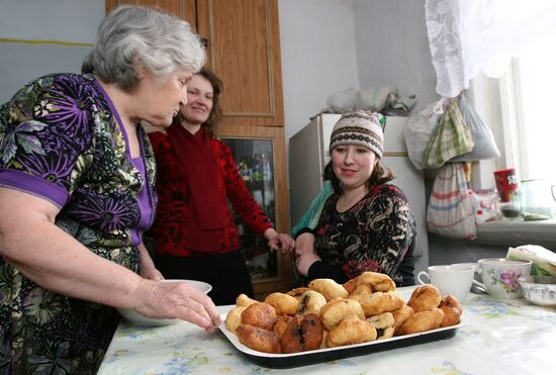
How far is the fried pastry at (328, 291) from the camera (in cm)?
70.8
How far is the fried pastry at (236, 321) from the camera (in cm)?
65.6
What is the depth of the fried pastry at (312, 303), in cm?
64.4
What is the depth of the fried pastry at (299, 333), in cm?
55.9
